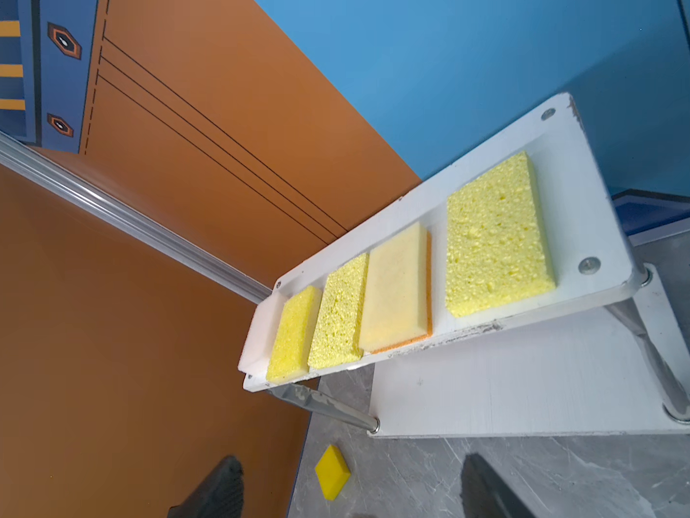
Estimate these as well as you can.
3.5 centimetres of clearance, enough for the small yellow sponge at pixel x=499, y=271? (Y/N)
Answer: N
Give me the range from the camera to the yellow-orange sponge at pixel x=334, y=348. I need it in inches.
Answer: Estimated at 13.9 inches.
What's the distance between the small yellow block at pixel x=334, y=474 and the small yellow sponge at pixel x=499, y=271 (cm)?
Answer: About 66.0 centimetres apart.
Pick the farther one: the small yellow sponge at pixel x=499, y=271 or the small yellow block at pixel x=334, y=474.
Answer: I'd go with the small yellow block.
